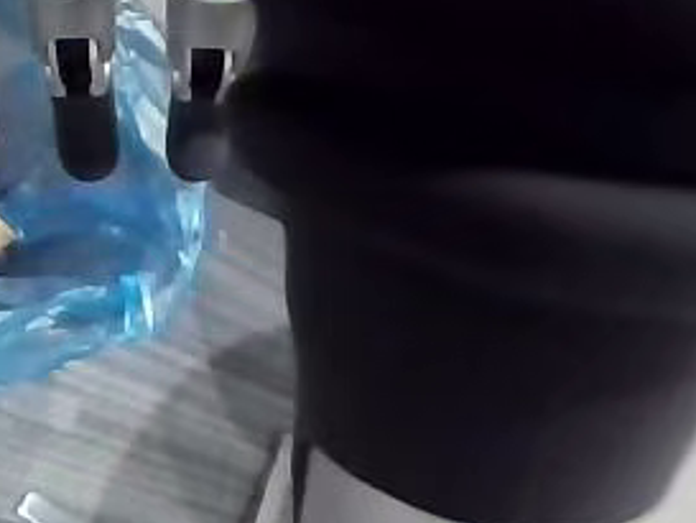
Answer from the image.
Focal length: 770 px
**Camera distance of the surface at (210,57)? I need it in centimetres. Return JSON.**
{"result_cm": 14.6}

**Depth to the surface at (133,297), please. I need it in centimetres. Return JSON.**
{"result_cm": 42.0}

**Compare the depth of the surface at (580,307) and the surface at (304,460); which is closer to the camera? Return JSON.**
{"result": "surface at (580,307)"}

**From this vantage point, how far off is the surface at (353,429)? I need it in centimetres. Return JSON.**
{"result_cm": 6.3}

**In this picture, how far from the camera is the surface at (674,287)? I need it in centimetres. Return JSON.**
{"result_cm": 5.2}

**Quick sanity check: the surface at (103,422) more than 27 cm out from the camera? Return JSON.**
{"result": true}

